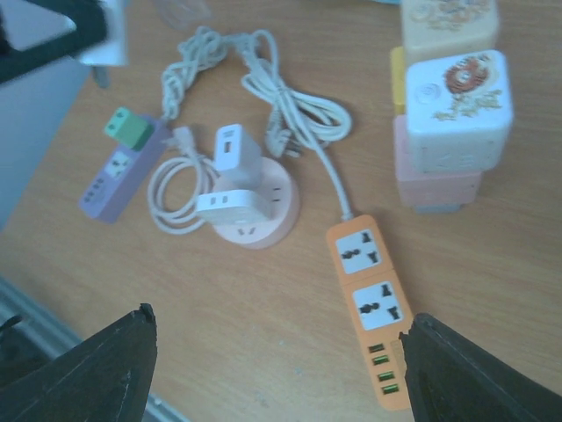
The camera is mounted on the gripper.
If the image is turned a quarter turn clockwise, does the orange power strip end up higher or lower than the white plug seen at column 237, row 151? Lower
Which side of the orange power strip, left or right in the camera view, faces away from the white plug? Right
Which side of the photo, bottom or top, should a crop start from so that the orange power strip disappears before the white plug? Bottom
